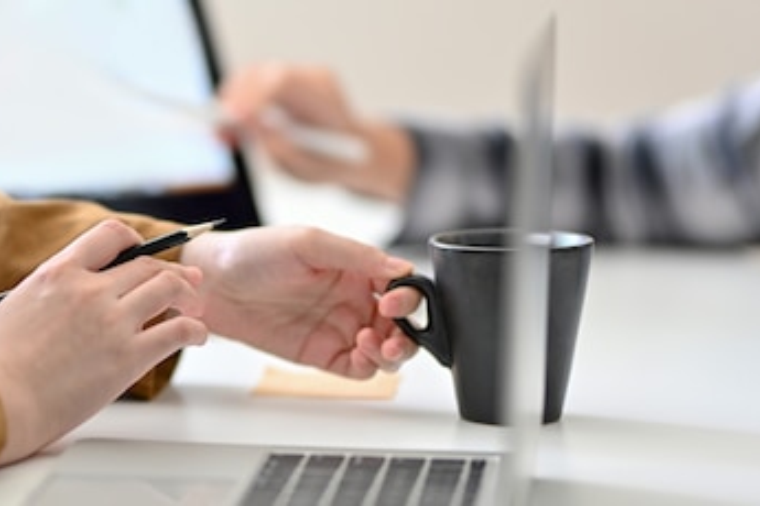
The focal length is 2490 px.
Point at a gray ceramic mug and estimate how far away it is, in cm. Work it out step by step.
Location: (483, 322)
Endpoints: (468, 419), (516, 232)
Size in pixels = √((516 - 468)² + (419 - 232)²) = 193 px
Real size ≈ 10.5 cm
Distance from the camera = focal length · real size / size in pixels = 2490 · 10.5 / 193 = 135.5 cm
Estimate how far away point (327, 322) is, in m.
1.464
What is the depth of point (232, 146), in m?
2.005
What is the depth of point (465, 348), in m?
1.360
